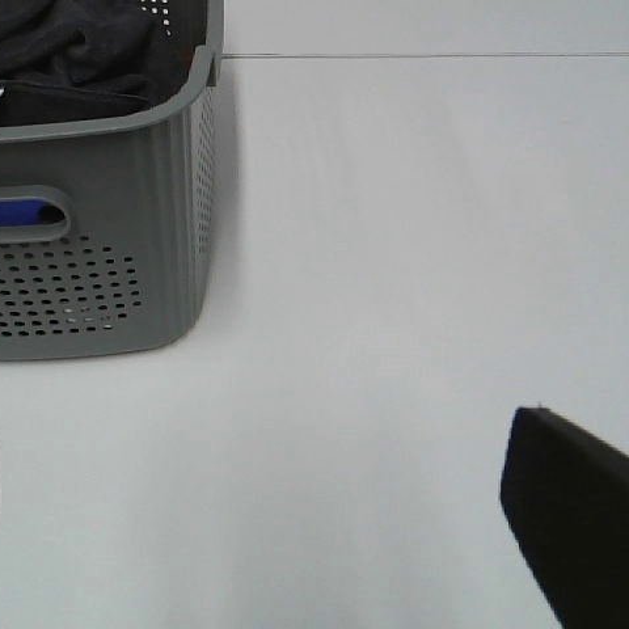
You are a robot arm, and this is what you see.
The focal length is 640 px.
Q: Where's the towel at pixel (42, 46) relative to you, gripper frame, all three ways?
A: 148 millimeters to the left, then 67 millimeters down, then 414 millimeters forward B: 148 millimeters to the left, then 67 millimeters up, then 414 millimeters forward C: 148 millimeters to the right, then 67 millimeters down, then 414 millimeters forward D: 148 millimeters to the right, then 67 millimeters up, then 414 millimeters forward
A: B: 148 millimeters to the left, then 67 millimeters up, then 414 millimeters forward
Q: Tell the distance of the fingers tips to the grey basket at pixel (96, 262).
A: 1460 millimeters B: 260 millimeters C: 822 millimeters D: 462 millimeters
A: B: 260 millimeters
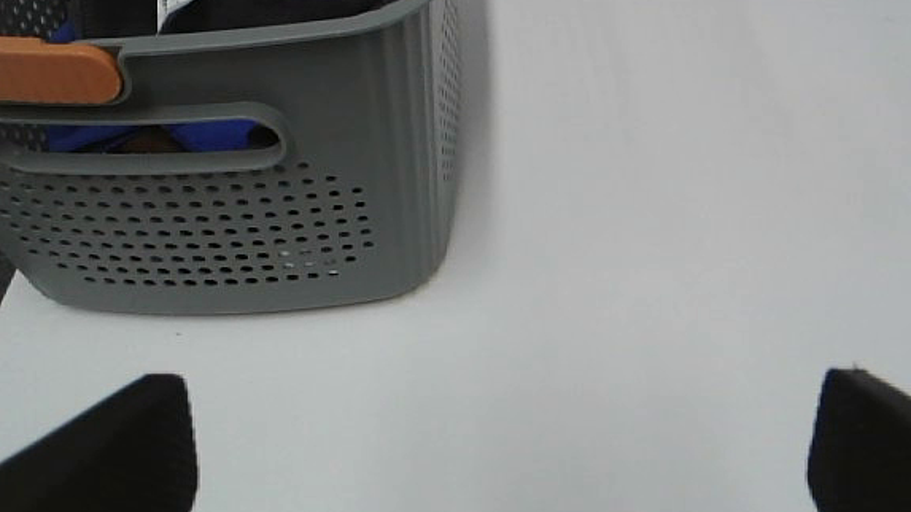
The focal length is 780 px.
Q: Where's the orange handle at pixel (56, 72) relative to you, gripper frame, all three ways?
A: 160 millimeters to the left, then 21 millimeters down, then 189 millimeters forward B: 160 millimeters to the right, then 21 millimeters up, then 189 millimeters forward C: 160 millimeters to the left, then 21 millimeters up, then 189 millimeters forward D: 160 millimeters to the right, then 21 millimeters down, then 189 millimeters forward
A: C: 160 millimeters to the left, then 21 millimeters up, then 189 millimeters forward
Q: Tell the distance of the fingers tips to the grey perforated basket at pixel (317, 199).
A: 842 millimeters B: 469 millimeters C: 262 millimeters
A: C: 262 millimeters
